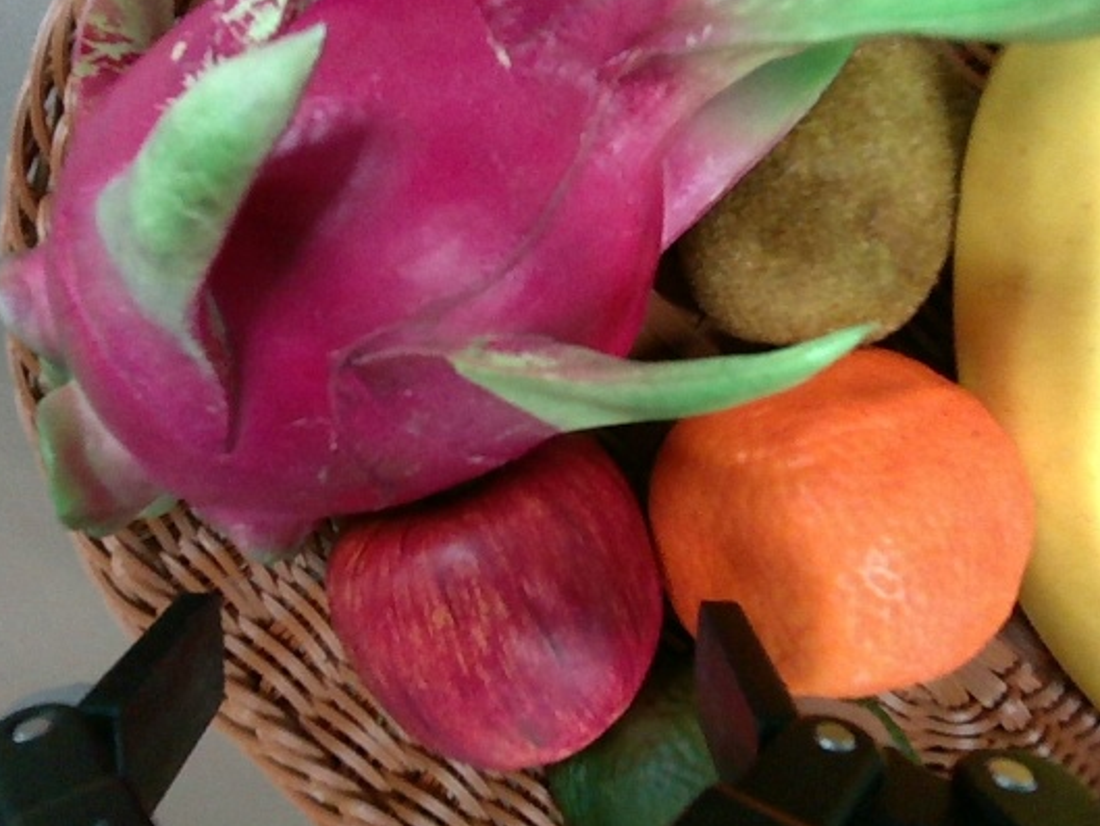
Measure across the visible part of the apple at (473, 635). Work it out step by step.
Physical size ≈ 6.4 cm
Edges: (362, 681), (659, 560)
Apparent size = √((659 - 362)² + (681 - 560)²) = 321 px
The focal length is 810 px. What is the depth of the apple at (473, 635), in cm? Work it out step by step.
Distance = focal length × physical size / apparent size = 810 × 6.4 / 321 = 16.1 cm
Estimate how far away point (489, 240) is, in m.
0.109
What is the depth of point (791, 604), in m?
0.145
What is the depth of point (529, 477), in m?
0.155
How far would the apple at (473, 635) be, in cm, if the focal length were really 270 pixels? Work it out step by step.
Distance = focal length × physical size / apparent size = 270 × 6.4 / 321 = 5.4 cm
